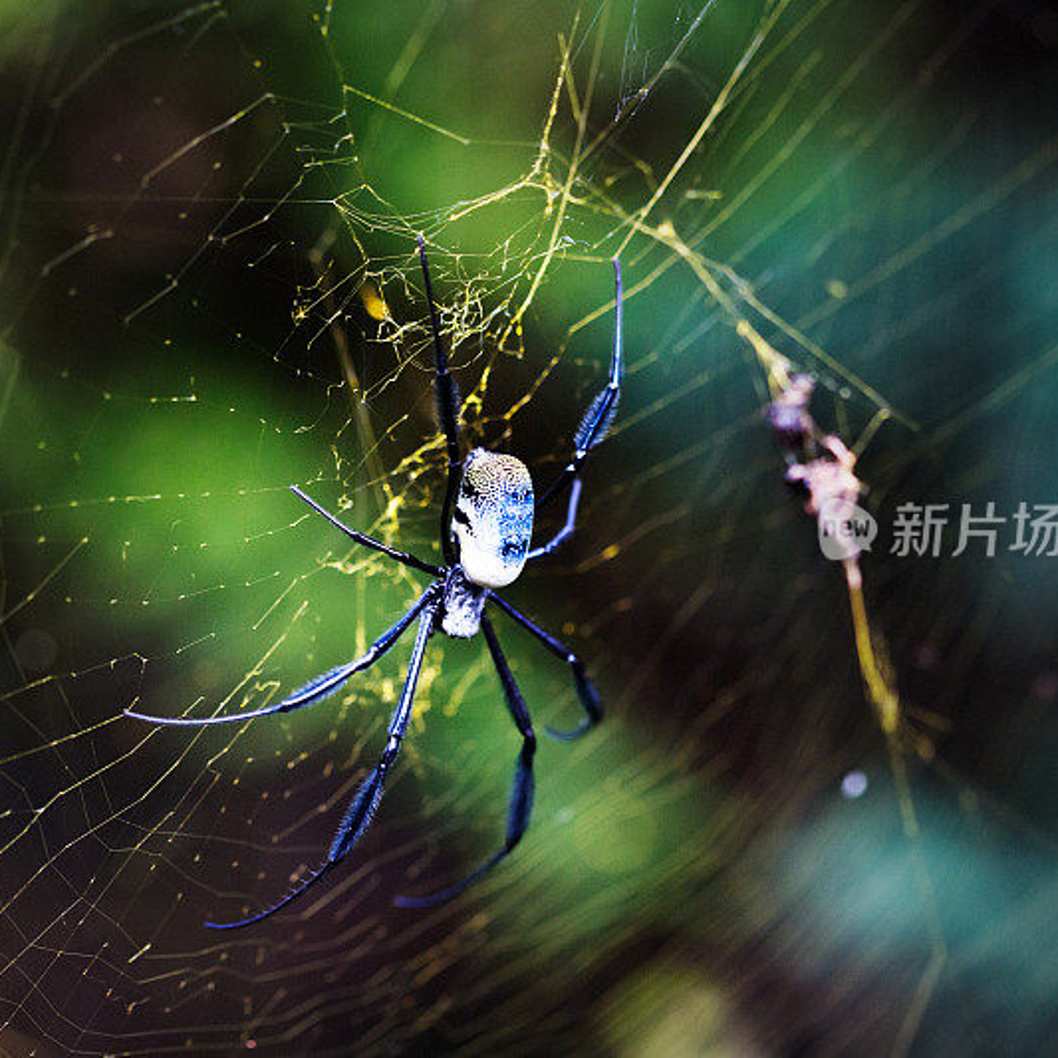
Prompt: What's the real length of the spider located at <459, 600>, longest dimension? Roughly is fine.
Response: 4 in

Prompt: How far does the camera sit from the spider located at <459, 600>? Roughly is fine.
Response: 7 in

